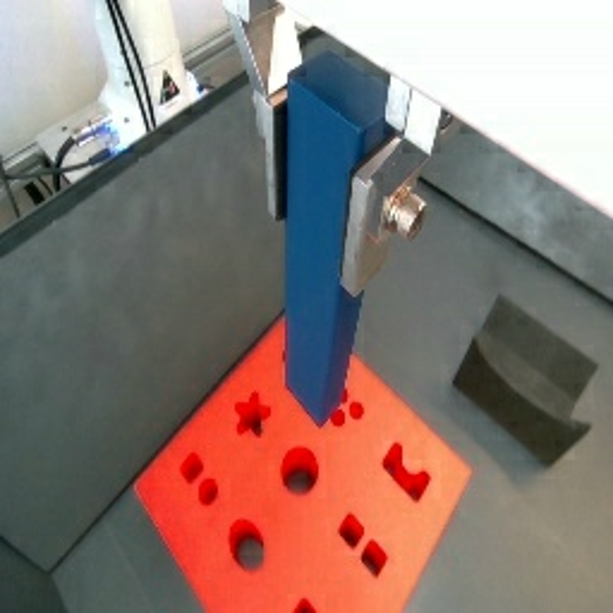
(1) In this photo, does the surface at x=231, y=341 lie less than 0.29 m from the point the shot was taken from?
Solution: no
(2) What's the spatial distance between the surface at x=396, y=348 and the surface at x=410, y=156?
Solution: 0.385 m
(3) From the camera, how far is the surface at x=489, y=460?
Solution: 0.412 m
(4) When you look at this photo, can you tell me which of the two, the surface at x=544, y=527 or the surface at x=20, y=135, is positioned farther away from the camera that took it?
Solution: the surface at x=20, y=135
